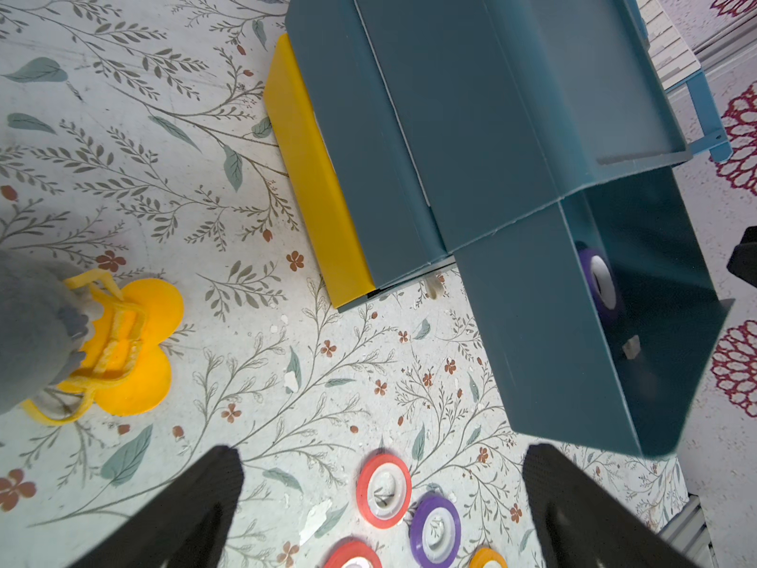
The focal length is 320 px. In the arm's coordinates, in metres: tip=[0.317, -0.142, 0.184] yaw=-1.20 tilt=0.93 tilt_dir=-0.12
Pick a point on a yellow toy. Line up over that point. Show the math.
Yellow toy: pixel (121, 377)
Spot straight below the gripper: (263, 420)
Gap right in the picture ≈ -0.088 m
Gap up in the picture ≈ 0.027 m
Picture right, in the arm's axes = (cos(yaw), sin(yaw)) = (cos(-1.20), sin(-1.20)) = (0.362, -0.932)
Picture up, in the arm's axes = (-sin(yaw), cos(yaw)) = (0.932, 0.362)
Move = gap right × picture right + gap up × picture up = -0.088 × (0.362, -0.932) + 0.027 × (0.932, 0.362) = (-0.007, 0.092) m
Goal = tip + move = (0.317, -0.142) + (-0.007, 0.092) = (0.310, -0.050) m
Distance to move = √((-0.007)² + 0.092²) = 0.092 m
Lined up before moving (within 0.02 m)? 0.092 ≥ 0.02, so no
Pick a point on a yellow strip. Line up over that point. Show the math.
Yellow strip: pixel (313, 178)
Spot straight below the gripper: (263, 420)
Gap right in the picture ≈ 0.007 m
Gap up in the picture ≈ 0.171 m
Picture right, in the arm's axes = (cos(yaw), sin(yaw)) = (cos(-1.20), sin(-1.20)) = (0.362, -0.932)
Picture up, in the arm's axes = (-sin(yaw), cos(yaw)) = (0.932, 0.362)
Move = gap right × picture right + gap up × picture up = 0.007 × (0.362, -0.932) + 0.171 × (0.932, 0.362) = (0.162, 0.055) m
Goal = tip + move = (0.317, -0.142) + (0.162, 0.055) = (0.479, -0.087) m
Distance to move = √(0.162² + 0.055²) = 0.171 m
Lined up before moving (within 0.02 m)? 0.171 ≥ 0.02, so no
